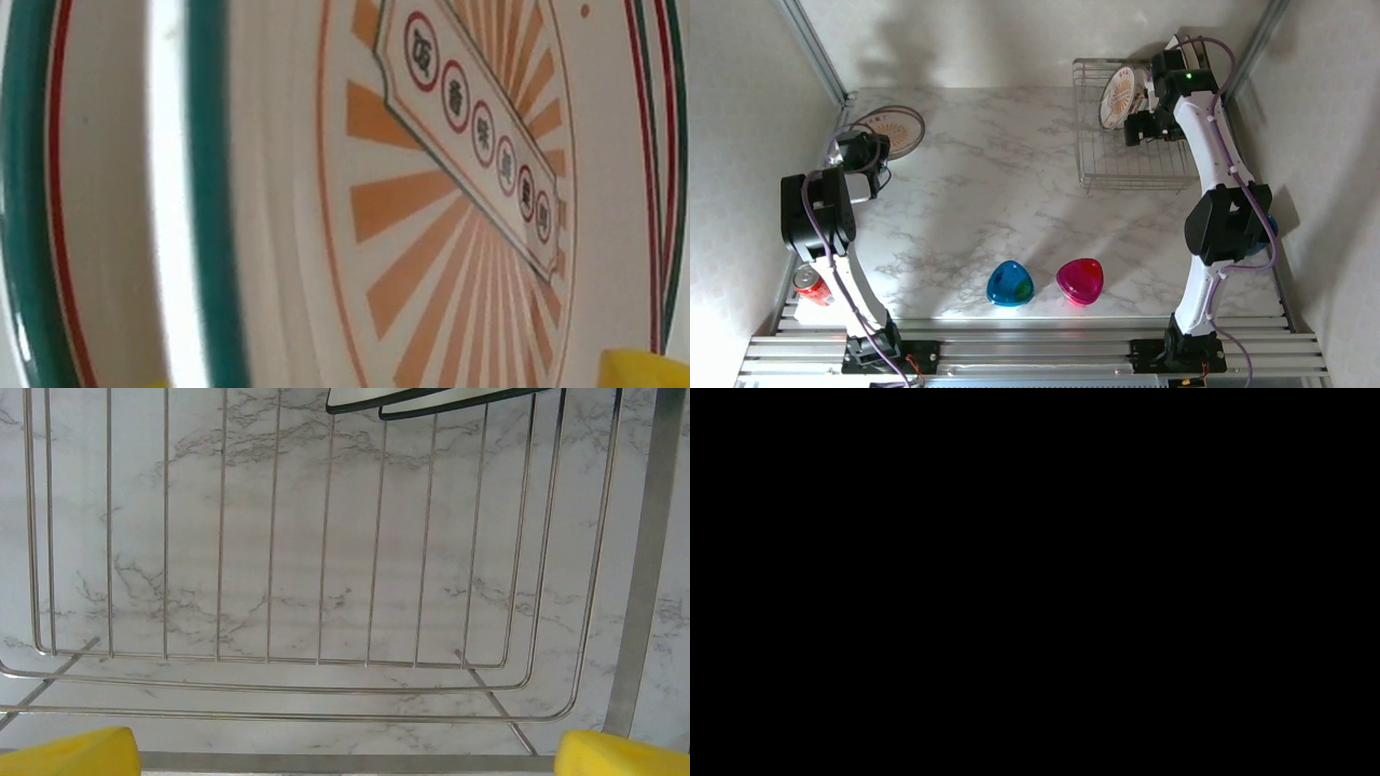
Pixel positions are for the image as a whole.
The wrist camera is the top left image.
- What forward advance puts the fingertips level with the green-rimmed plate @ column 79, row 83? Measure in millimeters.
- 7 mm
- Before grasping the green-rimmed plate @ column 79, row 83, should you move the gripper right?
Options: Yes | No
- No
